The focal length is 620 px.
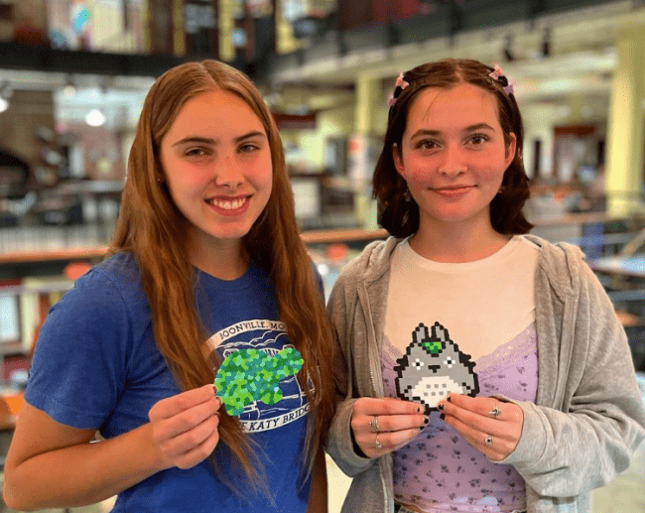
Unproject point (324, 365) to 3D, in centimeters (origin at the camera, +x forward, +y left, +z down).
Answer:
(130, -1, 23)

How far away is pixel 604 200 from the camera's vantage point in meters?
10.7

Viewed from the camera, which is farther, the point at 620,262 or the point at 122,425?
the point at 620,262

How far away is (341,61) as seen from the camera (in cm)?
1248

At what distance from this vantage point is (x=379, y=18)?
1276 centimetres

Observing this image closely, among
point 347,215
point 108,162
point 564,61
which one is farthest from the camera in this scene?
point 108,162

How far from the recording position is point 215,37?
1362 centimetres

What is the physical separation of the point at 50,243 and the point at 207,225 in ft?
37.6

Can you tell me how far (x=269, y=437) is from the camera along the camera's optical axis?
1200mm

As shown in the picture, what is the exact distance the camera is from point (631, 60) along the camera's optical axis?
32.6ft

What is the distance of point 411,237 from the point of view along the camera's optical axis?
146 centimetres

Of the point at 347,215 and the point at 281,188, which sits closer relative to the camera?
the point at 281,188

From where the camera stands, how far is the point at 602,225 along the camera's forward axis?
27.1 feet

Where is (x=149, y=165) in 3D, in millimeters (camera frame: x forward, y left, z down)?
(1164, 324, -171)

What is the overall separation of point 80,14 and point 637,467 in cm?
1376

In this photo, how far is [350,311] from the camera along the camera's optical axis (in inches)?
54.8

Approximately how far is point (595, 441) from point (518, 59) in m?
9.69

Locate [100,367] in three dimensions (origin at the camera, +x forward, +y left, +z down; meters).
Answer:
(1.06, 0.38, 0.19)

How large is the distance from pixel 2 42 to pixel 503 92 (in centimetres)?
1166

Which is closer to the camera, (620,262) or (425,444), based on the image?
(425,444)

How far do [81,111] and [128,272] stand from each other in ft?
73.7

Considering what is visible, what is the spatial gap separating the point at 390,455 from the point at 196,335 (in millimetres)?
491

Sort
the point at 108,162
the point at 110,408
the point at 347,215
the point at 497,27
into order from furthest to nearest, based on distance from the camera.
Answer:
1. the point at 108,162
2. the point at 347,215
3. the point at 497,27
4. the point at 110,408
